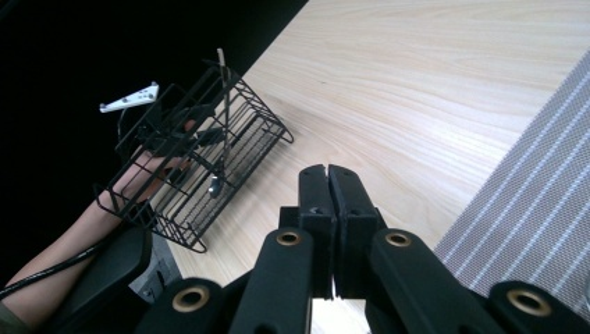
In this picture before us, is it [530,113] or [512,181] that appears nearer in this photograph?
[512,181]

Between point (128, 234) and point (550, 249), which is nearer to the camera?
point (550, 249)

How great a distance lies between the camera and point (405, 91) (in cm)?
36.3

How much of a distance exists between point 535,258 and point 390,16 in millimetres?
384

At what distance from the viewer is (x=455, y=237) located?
0.251 meters

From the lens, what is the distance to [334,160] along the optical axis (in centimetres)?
37.0

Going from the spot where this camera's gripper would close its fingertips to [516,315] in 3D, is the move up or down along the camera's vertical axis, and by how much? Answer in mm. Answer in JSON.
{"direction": "down", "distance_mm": 19}

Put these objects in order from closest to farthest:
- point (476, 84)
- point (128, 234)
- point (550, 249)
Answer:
point (550, 249) < point (476, 84) < point (128, 234)

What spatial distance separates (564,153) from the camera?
23.8 cm

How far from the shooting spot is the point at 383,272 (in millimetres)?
65

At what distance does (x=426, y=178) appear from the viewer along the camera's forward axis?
11.50 inches

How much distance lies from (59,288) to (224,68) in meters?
0.420

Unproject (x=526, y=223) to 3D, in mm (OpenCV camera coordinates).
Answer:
(177, 43, 228)

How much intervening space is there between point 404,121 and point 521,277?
0.186 m

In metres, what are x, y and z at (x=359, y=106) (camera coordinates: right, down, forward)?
(0.085, -0.078, 0.393)

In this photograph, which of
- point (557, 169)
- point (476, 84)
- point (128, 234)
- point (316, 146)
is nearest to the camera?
point (557, 169)

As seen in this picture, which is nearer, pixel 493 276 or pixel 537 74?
pixel 493 276

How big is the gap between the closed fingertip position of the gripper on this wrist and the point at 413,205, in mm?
204

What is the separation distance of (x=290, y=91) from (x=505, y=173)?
33.9 cm

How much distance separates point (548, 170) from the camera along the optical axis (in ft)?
0.781

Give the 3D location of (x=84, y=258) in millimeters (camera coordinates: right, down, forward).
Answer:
(-325, 141, 464)

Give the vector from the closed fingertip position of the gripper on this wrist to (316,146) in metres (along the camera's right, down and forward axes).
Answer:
(0.020, -0.033, 0.287)

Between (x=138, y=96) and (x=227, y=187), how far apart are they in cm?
18.5

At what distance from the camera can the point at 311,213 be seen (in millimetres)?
80

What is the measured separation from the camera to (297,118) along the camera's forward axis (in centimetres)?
45.5

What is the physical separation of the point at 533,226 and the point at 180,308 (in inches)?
10.40

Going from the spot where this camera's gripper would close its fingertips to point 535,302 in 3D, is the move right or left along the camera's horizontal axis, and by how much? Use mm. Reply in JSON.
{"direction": "right", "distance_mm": 34}
